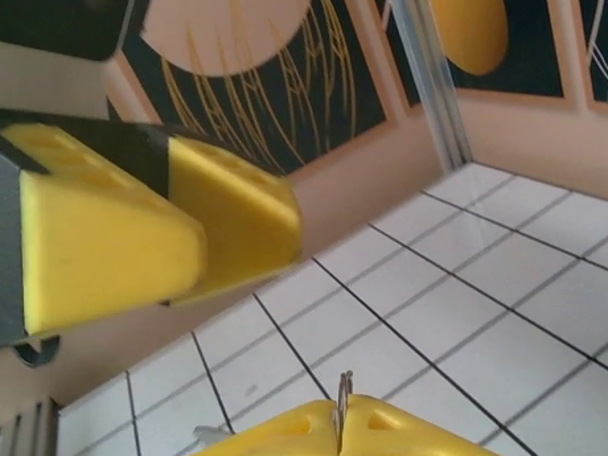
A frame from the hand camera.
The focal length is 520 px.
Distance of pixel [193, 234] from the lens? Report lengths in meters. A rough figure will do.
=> Depth: 0.11 m.
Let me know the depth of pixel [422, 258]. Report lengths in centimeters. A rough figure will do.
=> It's 66 cm away.
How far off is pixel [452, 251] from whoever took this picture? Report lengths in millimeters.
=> 645 mm.
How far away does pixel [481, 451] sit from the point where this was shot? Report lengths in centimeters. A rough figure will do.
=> Maybe 7 cm.
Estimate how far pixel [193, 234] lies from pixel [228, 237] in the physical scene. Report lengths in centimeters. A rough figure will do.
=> Estimated: 5 cm.
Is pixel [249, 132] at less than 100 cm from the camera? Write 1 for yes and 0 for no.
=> 1
